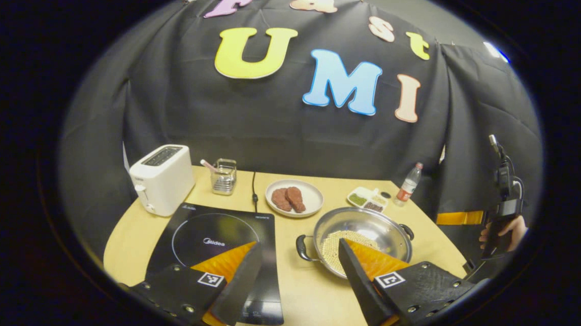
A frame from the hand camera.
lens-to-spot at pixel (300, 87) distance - 0.637 metres
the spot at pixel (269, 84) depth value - 0.617 metres
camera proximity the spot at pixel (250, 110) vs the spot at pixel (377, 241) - the spot at pixel (377, 241)
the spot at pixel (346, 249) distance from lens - 0.115 metres
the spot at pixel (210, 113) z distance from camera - 0.649 metres
